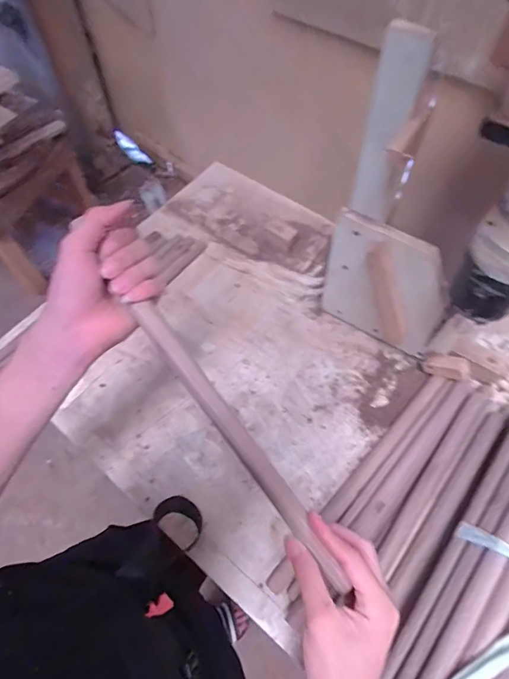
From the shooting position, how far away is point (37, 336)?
0.32 metres

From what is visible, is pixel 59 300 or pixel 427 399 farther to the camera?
pixel 427 399

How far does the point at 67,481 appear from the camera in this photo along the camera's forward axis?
4.679ft

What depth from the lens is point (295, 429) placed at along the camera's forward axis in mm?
604

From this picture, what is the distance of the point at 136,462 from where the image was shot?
23.12 inches

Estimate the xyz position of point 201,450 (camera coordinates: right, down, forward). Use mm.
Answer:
(-76, 160, 596)

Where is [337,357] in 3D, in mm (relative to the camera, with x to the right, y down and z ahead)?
(131, 28, 649)

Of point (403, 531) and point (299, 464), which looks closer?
point (403, 531)

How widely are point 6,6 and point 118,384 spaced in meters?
2.43

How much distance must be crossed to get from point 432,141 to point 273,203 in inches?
25.79

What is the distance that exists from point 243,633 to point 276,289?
41.62 inches

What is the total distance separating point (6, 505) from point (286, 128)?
6.267 ft

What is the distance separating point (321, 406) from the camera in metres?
0.61

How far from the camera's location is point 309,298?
2.312ft

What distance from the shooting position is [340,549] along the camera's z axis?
34.0cm

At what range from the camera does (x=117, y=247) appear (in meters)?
0.35

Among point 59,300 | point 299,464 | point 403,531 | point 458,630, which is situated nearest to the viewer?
point 59,300

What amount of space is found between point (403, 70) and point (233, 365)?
435 millimetres

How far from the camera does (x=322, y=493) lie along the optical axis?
1.821ft

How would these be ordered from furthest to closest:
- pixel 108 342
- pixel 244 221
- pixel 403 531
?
pixel 244 221 → pixel 403 531 → pixel 108 342

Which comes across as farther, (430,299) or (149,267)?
(430,299)

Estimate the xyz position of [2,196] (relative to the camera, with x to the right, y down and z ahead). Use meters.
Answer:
(-0.906, -0.515, 1.489)

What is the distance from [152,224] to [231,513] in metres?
0.54
